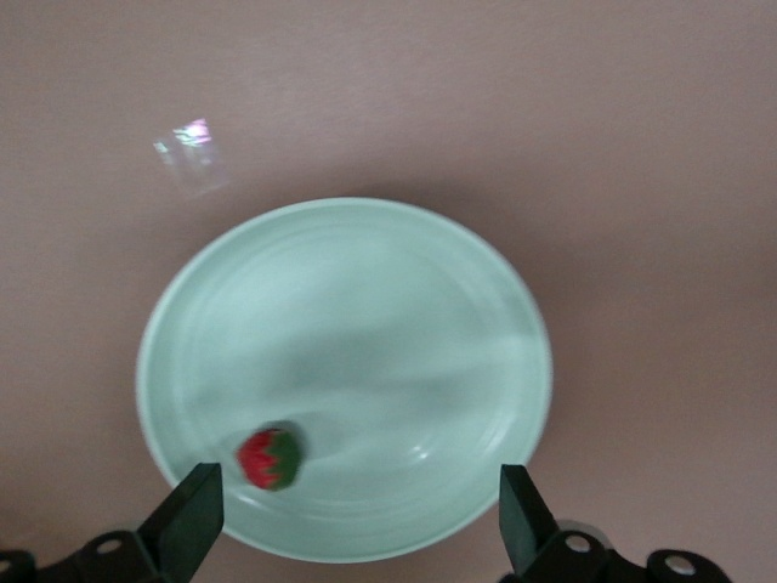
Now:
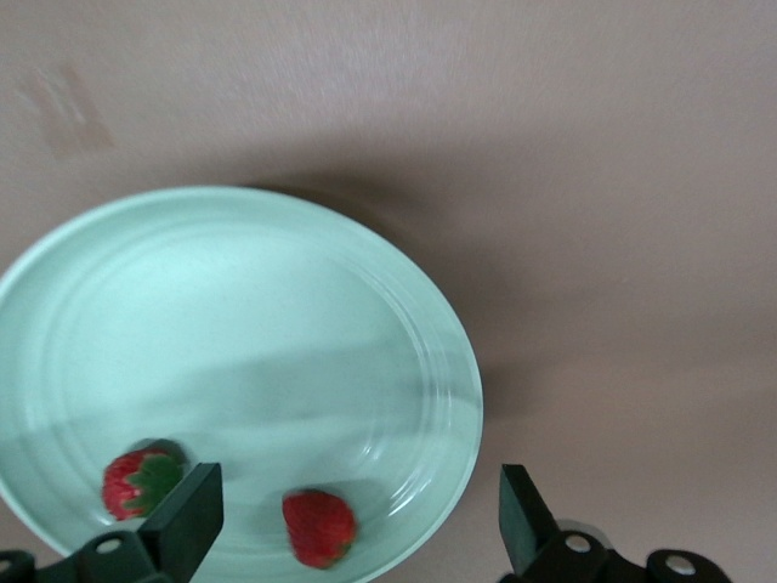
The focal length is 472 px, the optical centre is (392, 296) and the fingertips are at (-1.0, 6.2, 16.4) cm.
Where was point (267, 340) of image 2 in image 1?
[362, 324]
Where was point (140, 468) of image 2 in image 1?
[271, 442]
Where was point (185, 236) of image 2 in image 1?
[293, 244]
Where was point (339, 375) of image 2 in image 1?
[424, 343]
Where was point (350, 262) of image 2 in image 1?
[424, 249]
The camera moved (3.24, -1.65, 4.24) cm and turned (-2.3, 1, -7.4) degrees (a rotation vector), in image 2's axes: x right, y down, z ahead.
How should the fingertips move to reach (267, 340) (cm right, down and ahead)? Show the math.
Same point in image 1: (362, 324)
Lens distortion: small
With the camera's turn undone = (362, 324) rotated by (2.3, -1, 7.4) degrees = (352, 300)
Shift in x = 352 − 267 = 85 px
Pixels from centre = 352 − 392 = -40 px
Depth = (focal length × move right − pixels from centre × move ahead) ÷ shift = (472 × 3.24 − (-40) × 4.24) ÷ 85 = (1529.28 − (-169.6)) ÷ 85 = 1698.88 ÷ 85 = 20.0 cm
Right of the camera = (x − centre x) × depth ÷ focal length = (267 − 392) × 20.0 ÷ 472 = -5.3 cm
Down from the camera = (y − centre y) × depth ÷ focal length = (340 − 296) × 20.0 ÷ 472 = 1.9 cm
From the fingertips = (right, down, depth) − fingertips = (-5.3, 1.9, 20.0) − (-1.0, 6.2, 16.4) = (-4.3, -4.3, 3.6) cm
Between the fingers? no
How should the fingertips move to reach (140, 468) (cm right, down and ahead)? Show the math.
Same point in image 1: (271, 442)
Lens distortion: small
With the camera's turn undone = (271, 442) rotated by (2.3, -1, 7.4) degrees = (247, 405)
Shift in x = 247 − 140 = 107 px
Pixels from centre = 247 − 392 = -145 px
Depth = (focal length × move right − pixels from centre × move ahead) ÷ shift = (472 × 3.24 − (-145) × 4.24) ÷ 107 = (1529.28 − (-614.8)) ÷ 107 = 2144.08 ÷ 107 = 20.0 cm
Right of the camera = (x − centre x) × depth ÷ focal length = (140 − 392) × 20.0 ÷ 472 = -10.7 cm
Down from the camera = (y − centre y) × depth ÷ focal length = (468 − 296) × 20.0 ÷ 472 = 7.3 cm
From the fingertips = (right, down, depth) − fingertips = (-10.7, 7.3, 20.0) − (-1.0, 6.2, 16.4) = (-9.7, 1.1, 3.6) cm
Between the fingers? no
